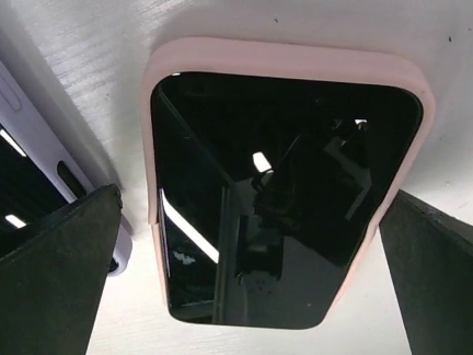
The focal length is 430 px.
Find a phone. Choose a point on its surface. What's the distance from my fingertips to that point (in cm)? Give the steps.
Where the fingertips would meet: pixel (247, 193), depth ≈ 14.9 cm
Phone: pixel (283, 147), depth ≈ 11.5 cm
Forward = object depth − fingertip depth = 11.5 − 14.9 = -3.4 cm
Right of the fingertips ≈ 1.0 cm
Down from the fingertips ≈ -1.6 cm
Distance = √(forward² + right² + down²) = √((-3.4)² + 1.0² + (-1.6)²) = 3.9 cm
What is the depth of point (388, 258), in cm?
13.8
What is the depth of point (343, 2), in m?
0.095
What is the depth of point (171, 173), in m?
0.124
